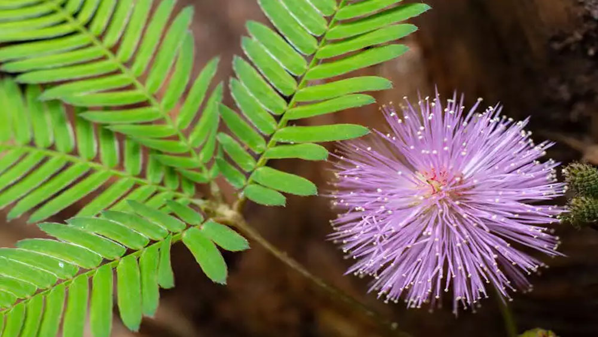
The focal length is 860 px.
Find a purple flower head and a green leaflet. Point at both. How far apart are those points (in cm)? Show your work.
Purple flower head: pixel (446, 204), depth ≈ 7.7 cm
Green leaflet: pixel (356, 62), depth ≈ 7.7 cm
Difference in the image plane ≈ 1.5 cm
Depth difference = 7.7 − 7.7 = 0.0 cm
Total distance = √(difference in the image plane² + depth difference²) = √(1.5² + 0.0²) = 1.5 cm
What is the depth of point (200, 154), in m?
0.088
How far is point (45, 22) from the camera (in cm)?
8.5
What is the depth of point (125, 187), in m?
0.086
